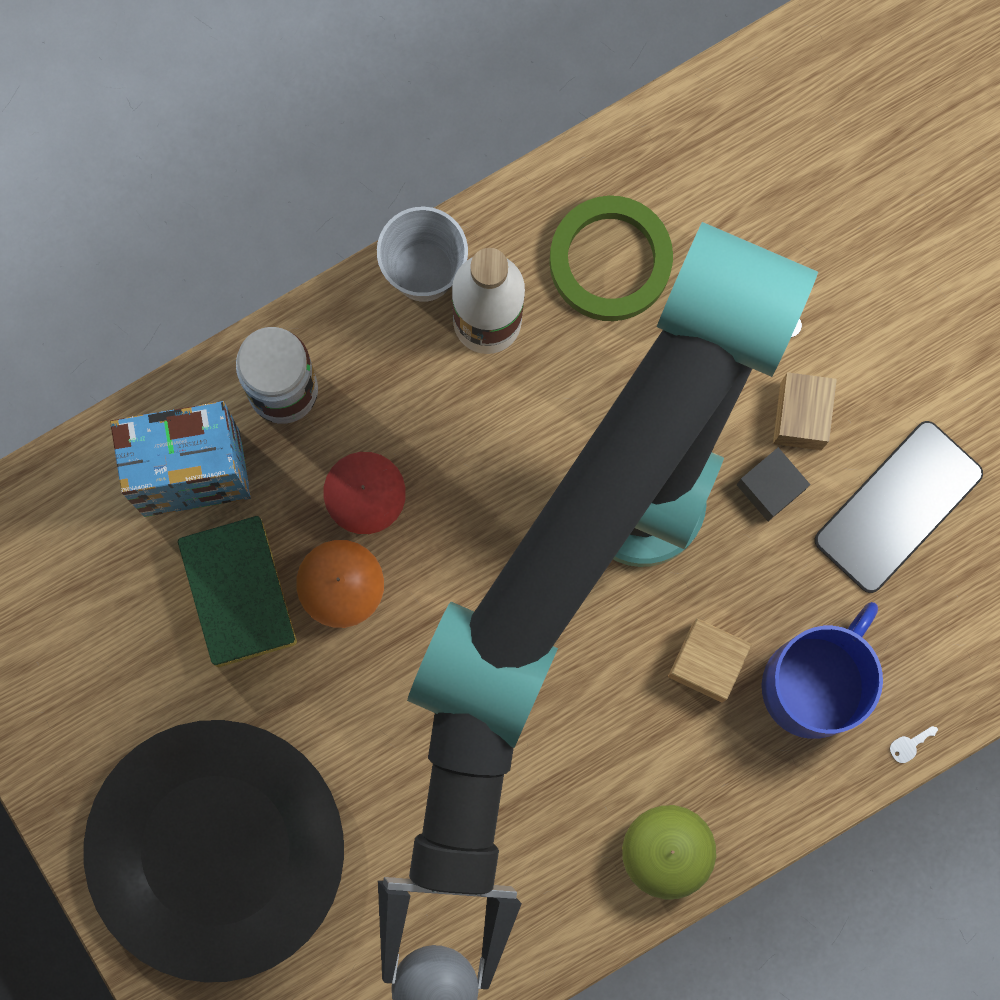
1. How far off is the block at <773, 484> from the plate at <213, 851>? Round it.
About 57 cm, straight-line.
2. The box at <180, 459> — depth? Round it.
231 cm from the camera.
3. Give the depth of the plate at <213, 851> relative to the camera. Round it.
244 cm from the camera.
4. depth check: the spot at pixel <67, 943> beyond the spot at pixel <412, 868>? True or false?
True
5. How far is the spot at pixel <989, 718> from where the picture was taken? Round it.
It's 246 cm away.
6. How far into the scene is the block at <773, 484>, counting from the camera? Round it.
It's about 244 cm away.
7. How far off is the spot at pixel <67, 943> from the box at <180, 459>? Round it.
About 87 cm apart.
8. Estimate the camera's range to the spot at pixel <613, 951>. Round it.
The camera is 243 cm from the spot at pixel <613, 951>.
